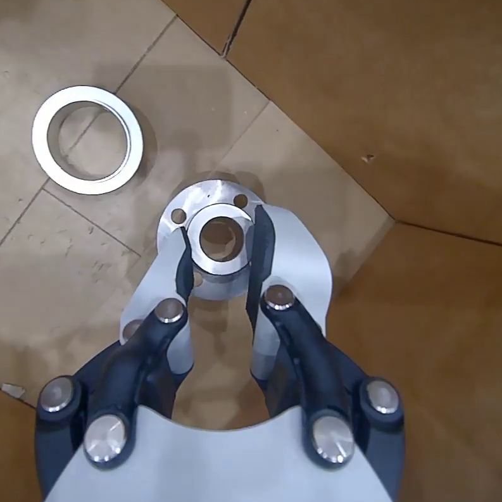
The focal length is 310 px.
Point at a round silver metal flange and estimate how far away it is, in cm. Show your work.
Pixel: (66, 100)
Opposite edges: (32, 140), (142, 140)
Size in pixels = 142 − 32 = 110 px
Physical size ≈ 5.2 cm
Distance = focal length × physical size / size in pixels = 310 × 5.2 / 110 = 14.7 cm
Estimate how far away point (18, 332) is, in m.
0.172
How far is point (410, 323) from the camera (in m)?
0.146
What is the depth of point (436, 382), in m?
0.120
